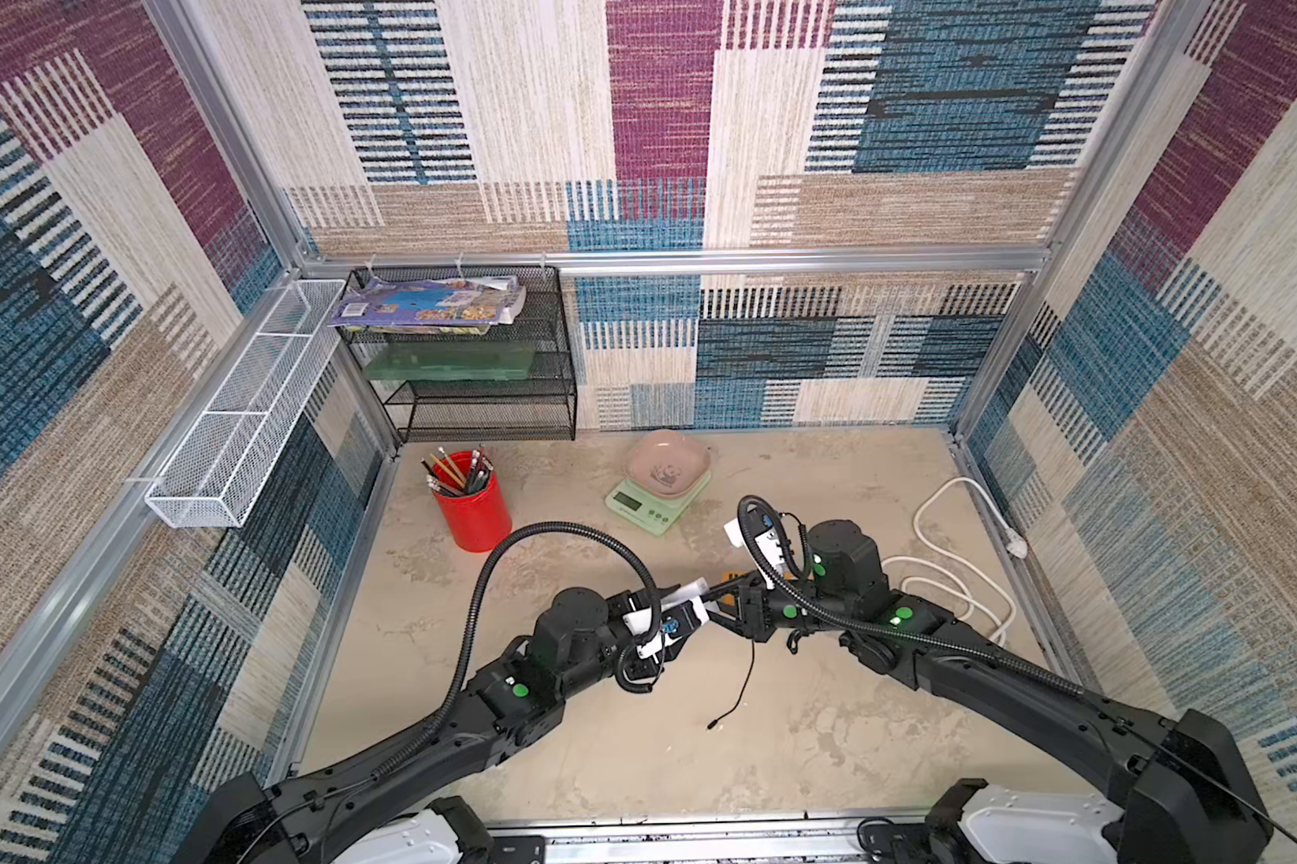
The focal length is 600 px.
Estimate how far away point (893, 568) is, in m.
1.021
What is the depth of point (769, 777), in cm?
81.8
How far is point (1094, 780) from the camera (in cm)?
45.8
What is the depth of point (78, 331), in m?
0.592
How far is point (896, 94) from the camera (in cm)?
79.2
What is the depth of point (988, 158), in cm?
86.0
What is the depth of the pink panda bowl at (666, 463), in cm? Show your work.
Edges: (624, 463), (708, 463)
Physical size ≈ 15.7 cm
Size in the image = 708 - 624 = 84 px
Distance = focal length * physical size / size in the image = 600 * 15.7 / 84 = 112.1 cm
